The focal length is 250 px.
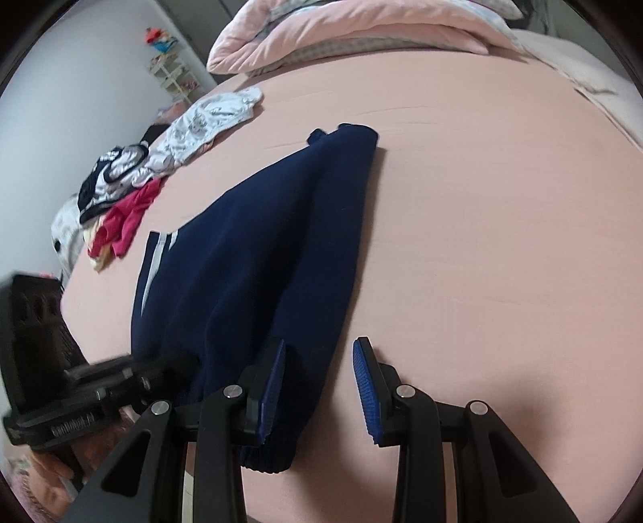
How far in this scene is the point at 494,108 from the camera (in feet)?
0.671

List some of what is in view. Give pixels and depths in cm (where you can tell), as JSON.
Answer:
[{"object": "small shelf", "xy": [173, 76]}, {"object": "pink bed sheet", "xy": [482, 241], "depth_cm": 14.6}, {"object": "rumpled pink quilt", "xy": [362, 32]}]

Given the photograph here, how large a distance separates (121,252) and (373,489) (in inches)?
19.58

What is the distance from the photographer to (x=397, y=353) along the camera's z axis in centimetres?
13.7

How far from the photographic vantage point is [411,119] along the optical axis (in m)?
0.239

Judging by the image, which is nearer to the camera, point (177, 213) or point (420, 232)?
point (420, 232)

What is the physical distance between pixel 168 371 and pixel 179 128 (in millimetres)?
526

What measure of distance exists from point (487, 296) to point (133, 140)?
8.468ft

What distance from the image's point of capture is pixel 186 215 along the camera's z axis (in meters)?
0.314

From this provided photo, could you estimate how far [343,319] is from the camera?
14.5 cm

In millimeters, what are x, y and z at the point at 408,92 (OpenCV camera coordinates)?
(133, -281, 278)

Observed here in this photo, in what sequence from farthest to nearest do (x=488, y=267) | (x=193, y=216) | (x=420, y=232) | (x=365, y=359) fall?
1. (x=193, y=216)
2. (x=420, y=232)
3. (x=488, y=267)
4. (x=365, y=359)

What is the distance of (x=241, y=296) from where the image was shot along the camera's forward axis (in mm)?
135

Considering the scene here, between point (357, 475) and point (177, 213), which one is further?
point (177, 213)

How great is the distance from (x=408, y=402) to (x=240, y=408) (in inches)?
2.14

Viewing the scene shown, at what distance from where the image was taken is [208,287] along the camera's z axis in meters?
0.150

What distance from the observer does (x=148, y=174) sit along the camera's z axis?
0.408 m

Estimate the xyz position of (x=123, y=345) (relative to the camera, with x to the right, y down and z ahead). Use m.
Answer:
(-0.257, 0.085, 0.242)
